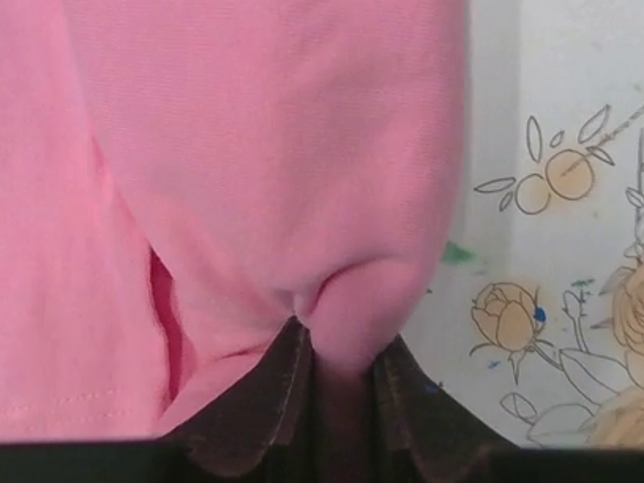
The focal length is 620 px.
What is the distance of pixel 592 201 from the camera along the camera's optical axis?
0.151 m

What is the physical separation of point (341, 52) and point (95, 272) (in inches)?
3.17

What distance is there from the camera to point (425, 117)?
0.122 meters

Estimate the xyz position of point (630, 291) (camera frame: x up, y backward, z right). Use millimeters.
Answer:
(-13, -153, 79)

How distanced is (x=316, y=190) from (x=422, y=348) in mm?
62

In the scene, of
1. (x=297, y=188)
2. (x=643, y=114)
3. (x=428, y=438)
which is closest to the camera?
(x=428, y=438)

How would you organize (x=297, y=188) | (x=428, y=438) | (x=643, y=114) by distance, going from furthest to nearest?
1. (x=643, y=114)
2. (x=297, y=188)
3. (x=428, y=438)

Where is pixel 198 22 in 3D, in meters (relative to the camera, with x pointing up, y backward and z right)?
(0.043, -0.125, -0.024)

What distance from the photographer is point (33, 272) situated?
0.515 ft

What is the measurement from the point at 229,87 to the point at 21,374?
0.317ft

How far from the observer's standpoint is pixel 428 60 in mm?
122

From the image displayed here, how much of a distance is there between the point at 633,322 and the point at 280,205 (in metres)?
0.098

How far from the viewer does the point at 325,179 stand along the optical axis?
121 mm

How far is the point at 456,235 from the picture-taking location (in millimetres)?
156

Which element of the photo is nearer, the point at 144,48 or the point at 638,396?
the point at 144,48

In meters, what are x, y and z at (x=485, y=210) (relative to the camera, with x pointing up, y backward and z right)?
(0.008, -0.154, 0.041)

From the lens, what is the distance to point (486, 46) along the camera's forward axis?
14.8 centimetres

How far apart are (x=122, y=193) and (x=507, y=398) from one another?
10.9 centimetres

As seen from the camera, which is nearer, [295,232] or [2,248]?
[295,232]

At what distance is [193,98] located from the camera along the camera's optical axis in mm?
127

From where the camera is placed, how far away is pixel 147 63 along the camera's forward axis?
0.129 metres

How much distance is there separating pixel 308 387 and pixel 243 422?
0.021 m
